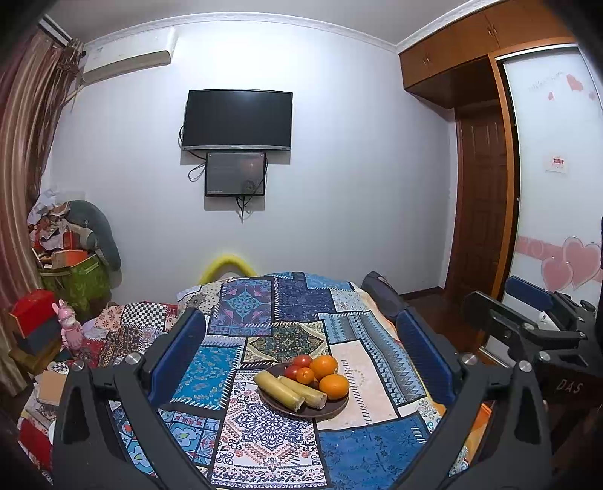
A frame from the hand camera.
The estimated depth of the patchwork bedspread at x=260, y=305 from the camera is seventy-five centimetres.
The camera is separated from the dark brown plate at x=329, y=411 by thirty-six centimetres.
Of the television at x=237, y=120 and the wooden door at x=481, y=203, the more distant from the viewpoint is the wooden door.
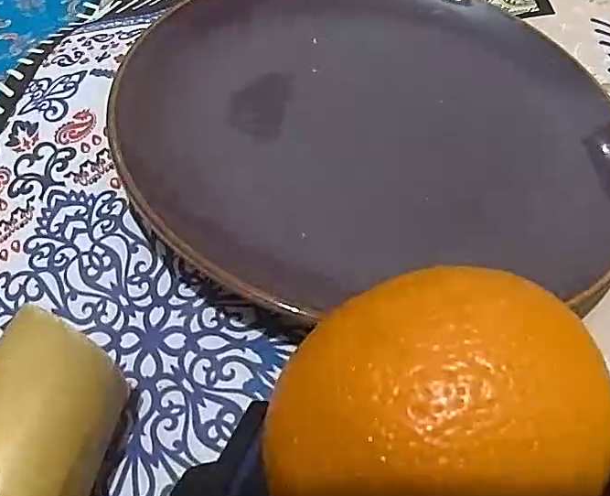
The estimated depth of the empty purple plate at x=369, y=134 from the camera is twenty centimetres.
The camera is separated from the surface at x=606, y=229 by seventeen centimetres.
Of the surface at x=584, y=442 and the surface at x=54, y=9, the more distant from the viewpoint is the surface at x=54, y=9.
